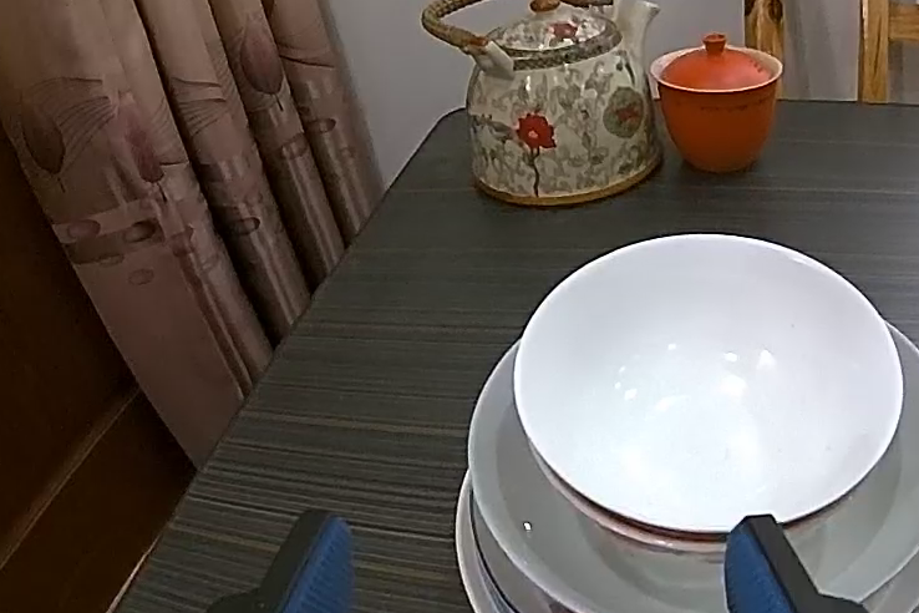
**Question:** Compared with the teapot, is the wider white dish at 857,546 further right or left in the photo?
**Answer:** right

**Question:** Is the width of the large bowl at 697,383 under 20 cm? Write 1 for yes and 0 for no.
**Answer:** 1

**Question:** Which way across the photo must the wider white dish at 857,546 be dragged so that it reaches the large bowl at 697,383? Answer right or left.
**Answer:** left

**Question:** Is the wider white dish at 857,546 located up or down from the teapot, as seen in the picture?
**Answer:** down

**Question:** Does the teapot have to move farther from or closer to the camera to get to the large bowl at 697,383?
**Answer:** closer

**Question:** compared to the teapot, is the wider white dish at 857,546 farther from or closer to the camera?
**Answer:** closer

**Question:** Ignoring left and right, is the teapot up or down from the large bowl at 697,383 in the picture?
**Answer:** up

